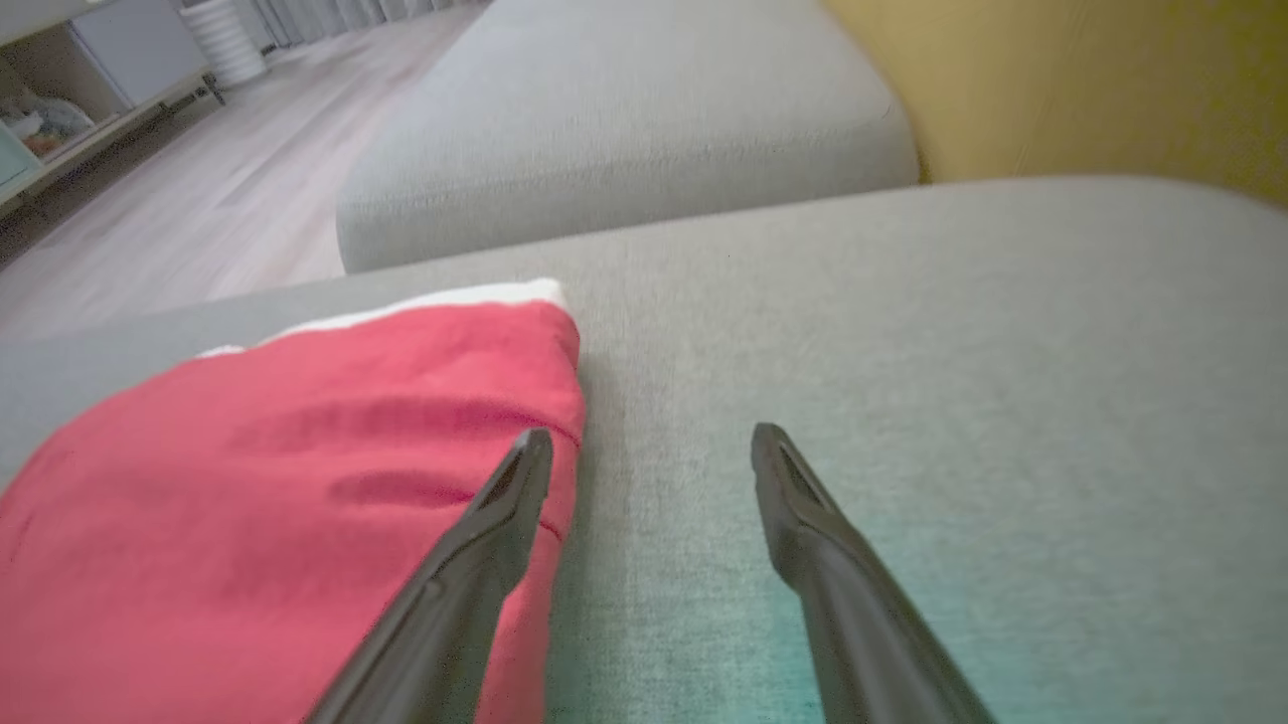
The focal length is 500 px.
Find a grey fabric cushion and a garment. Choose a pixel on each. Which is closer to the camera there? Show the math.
Grey fabric cushion: pixel (610, 114), depth ≈ 43.5 cm
Garment: pixel (229, 509), depth ≈ 10.8 cm
Depths: 10.8 < 43.5
Closer to the camera: garment
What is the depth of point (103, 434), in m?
0.137
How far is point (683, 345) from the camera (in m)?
0.195
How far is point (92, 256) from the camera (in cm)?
135.7
